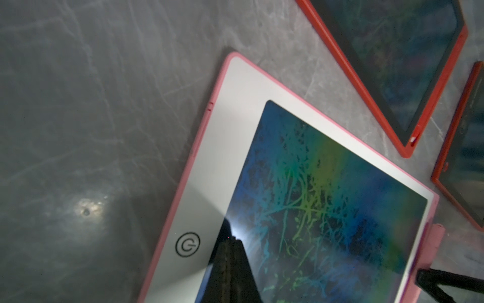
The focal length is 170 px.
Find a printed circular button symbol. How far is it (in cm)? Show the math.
Position in the image: (187, 246)
Endpoints: (180, 237), (195, 252)
Size in the image = √((195 - 180)² + (252 - 237)²) = 21 px
Physical size ≈ 1.1 cm
Depth = focal length × physical size / size in the image = 170 × 1.1 / 21 = 8.9 cm
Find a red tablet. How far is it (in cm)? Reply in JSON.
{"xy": [395, 43], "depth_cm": 12.6}
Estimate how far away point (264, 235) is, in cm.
10.1
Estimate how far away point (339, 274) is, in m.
0.13
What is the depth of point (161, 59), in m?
0.07
